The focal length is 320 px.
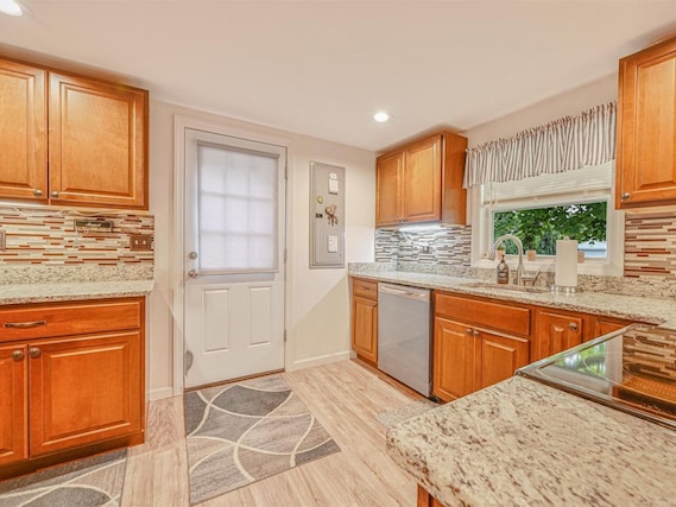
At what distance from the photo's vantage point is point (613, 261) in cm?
188

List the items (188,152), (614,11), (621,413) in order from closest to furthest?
(621,413), (614,11), (188,152)

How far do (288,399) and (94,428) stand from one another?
3.75ft

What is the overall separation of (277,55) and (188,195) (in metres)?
1.26

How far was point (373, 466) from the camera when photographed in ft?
5.44

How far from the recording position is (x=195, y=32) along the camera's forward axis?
1609 millimetres

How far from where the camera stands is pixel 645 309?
1395mm

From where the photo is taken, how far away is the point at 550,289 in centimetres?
201

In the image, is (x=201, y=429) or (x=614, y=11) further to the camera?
(x=201, y=429)

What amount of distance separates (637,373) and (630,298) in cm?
139

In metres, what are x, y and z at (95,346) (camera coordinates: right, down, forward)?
(-1.25, 0.48, 1.69)

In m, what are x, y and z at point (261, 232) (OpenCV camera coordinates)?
(-0.65, -0.18, 2.77)

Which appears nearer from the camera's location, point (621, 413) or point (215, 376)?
point (621, 413)

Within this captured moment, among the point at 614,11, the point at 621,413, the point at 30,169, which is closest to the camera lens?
the point at 621,413

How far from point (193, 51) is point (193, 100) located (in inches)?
26.1

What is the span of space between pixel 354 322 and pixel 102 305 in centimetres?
207

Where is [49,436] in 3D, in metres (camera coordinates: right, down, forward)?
(-1.42, 0.90, 1.61)

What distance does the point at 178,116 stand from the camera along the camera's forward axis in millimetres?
2439

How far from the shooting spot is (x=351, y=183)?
127 inches

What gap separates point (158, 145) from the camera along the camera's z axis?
2.39m

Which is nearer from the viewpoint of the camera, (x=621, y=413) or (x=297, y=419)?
(x=621, y=413)

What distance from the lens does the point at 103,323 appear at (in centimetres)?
170

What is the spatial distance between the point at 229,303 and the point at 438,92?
223 centimetres
